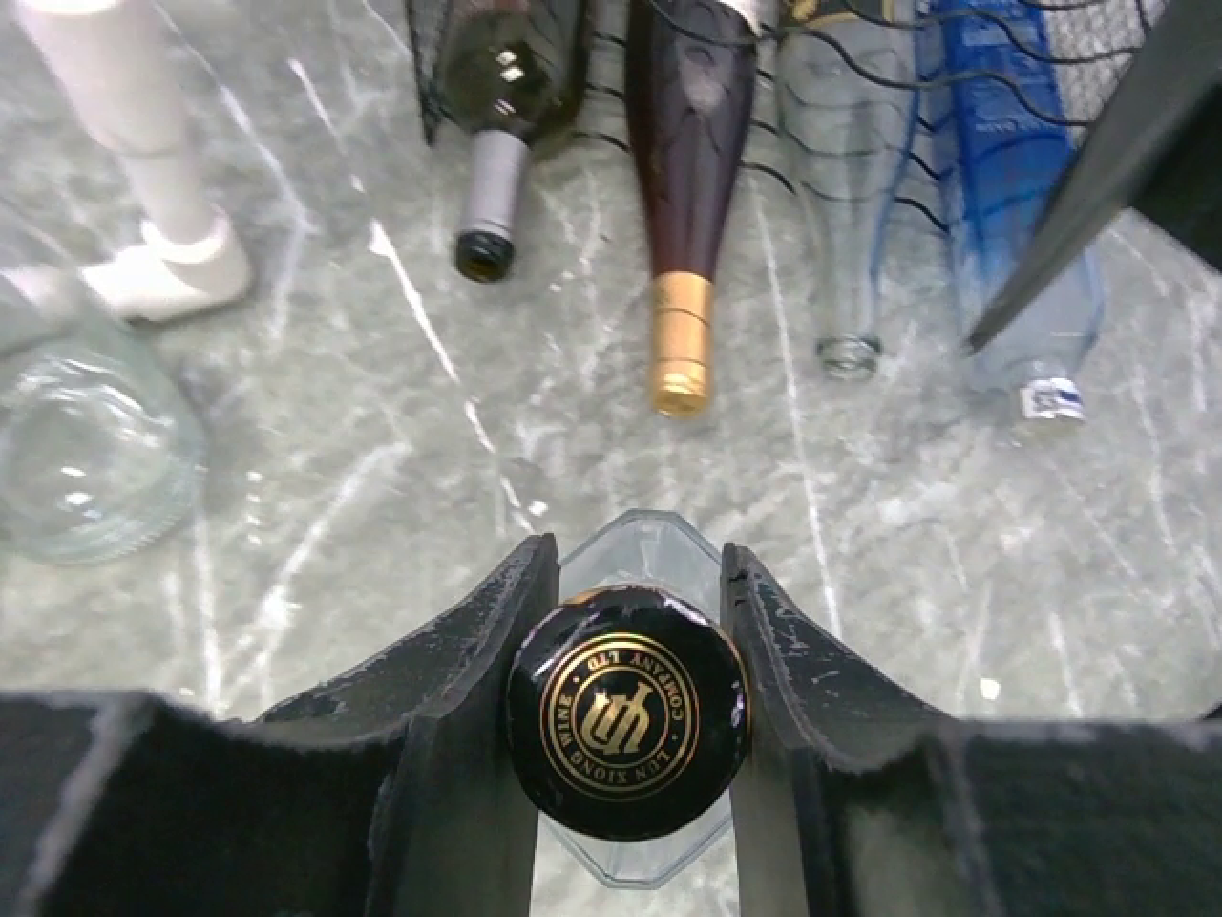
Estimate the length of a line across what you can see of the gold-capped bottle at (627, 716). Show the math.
True span ≈ 3.2 cm
Endpoints: (627, 587), (627, 841)
Span in pixels = 841 − 587 = 254 px
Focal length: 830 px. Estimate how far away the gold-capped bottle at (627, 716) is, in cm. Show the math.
Distance from the camera = focal length × true span / span in pixels = 830 × 3.2 / 254 = 10.5 cm
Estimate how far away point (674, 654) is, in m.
0.105
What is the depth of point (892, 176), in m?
0.440
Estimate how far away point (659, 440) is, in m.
0.423
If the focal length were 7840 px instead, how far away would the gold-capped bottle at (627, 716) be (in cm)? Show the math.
Distance from the camera = focal length × true span / span in pixels = 7840 × 3.2 / 254 = 98.8 cm
